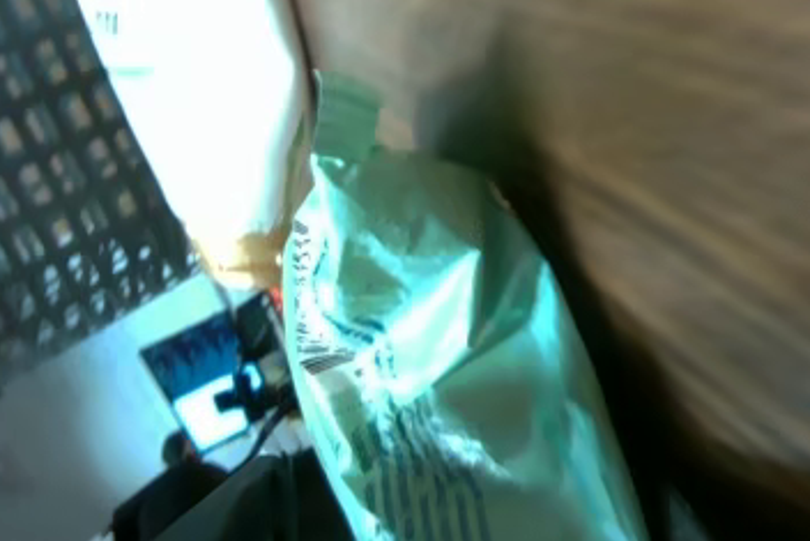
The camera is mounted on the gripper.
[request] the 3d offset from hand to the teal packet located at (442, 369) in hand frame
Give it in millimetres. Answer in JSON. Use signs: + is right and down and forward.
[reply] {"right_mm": -4, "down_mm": -22, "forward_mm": -3}
